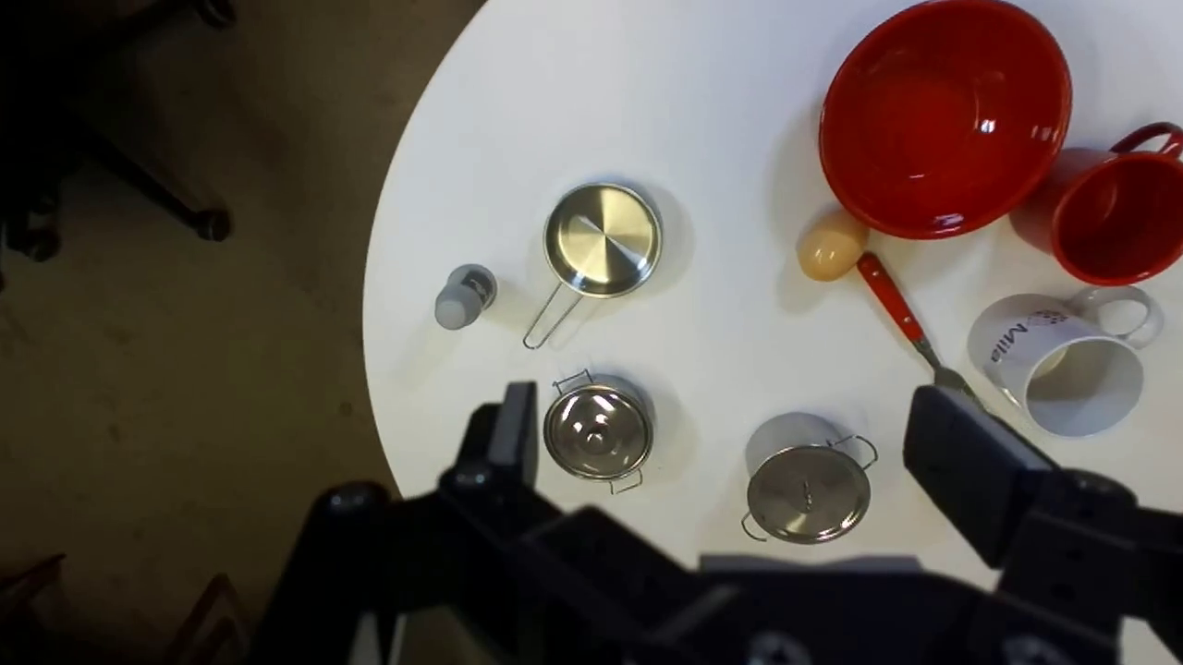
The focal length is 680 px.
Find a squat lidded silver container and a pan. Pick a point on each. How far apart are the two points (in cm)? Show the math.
Squat lidded silver container: at (600, 432), depth ≈ 61.8 cm
Pan: at (603, 241), depth ≈ 57.2 cm
Gap across the image ≈ 16.8 cm
Depth gap = 61.8 − 57.2 = 4.6 cm
Straight-line distance = √(gap across the image² + depth gap²) = √(16.8² + 4.6²) = 17.4 cm
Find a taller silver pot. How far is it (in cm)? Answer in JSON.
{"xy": [809, 494], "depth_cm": 53.0}
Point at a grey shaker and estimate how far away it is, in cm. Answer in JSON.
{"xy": [464, 297], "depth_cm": 55.9}
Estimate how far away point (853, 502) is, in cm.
52.6
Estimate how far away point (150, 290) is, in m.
1.552
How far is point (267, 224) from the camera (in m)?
1.454
